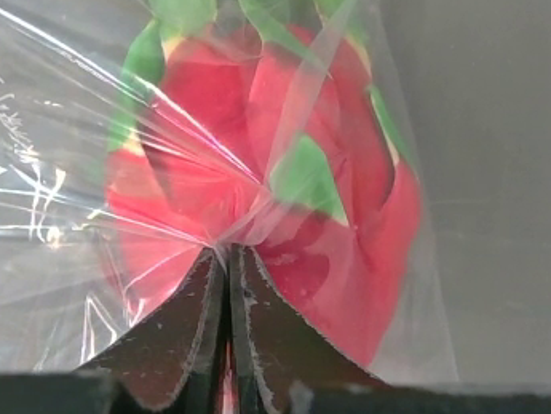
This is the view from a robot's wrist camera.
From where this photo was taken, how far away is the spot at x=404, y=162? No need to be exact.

9 inches

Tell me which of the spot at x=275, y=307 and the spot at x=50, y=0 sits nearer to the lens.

The spot at x=275, y=307

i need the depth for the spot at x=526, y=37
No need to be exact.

9 inches

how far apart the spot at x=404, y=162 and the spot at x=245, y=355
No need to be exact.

6 inches

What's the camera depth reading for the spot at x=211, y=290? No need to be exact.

5 inches

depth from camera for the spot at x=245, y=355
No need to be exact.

4 inches

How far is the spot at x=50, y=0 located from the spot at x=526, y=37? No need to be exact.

8 inches

